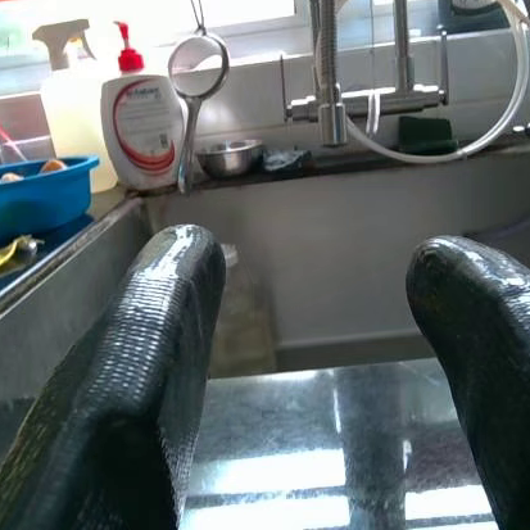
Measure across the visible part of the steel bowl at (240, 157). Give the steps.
True size ≈ 7.2 cm
Opposite edges: (200, 162), (262, 155)
Apparent size = √((262 - 200)² + (162 - 155)²) = 62 px
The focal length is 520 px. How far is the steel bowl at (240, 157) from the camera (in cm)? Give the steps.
Distance = focal length · true size / apparent size = 520 · 7.2 / 62 = 60.4 cm
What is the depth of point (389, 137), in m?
0.617
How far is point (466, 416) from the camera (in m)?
0.087
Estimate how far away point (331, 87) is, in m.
0.430
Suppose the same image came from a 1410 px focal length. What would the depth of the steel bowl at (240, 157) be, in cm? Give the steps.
Distance = focal length · true size / apparent size = 1410 · 7.2 / 62 = 163.7 cm
